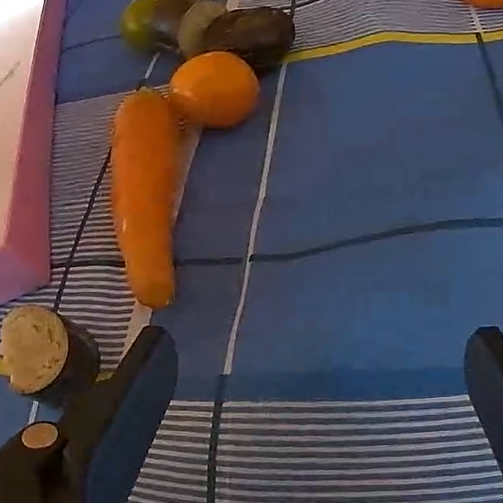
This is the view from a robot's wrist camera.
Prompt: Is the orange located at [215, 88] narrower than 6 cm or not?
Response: yes

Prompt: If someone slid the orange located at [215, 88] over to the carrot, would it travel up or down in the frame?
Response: down

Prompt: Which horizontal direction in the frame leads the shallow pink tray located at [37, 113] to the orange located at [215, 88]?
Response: right

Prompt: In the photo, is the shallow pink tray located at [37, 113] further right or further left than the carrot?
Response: left

